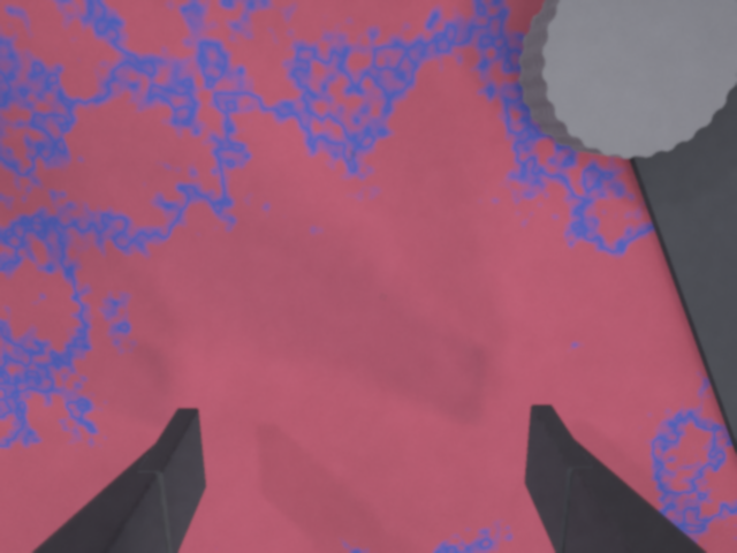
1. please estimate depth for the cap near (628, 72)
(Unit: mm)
Approximately 100 millimetres.
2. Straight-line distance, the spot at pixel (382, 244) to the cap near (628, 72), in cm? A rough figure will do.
Approximately 6 centimetres.
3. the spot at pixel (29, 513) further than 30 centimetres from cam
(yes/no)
No.
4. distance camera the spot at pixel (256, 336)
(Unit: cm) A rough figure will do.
Approximately 13 centimetres.
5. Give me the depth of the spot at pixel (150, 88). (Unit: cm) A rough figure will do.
Approximately 12 centimetres.
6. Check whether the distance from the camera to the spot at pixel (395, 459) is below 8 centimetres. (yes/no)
No.
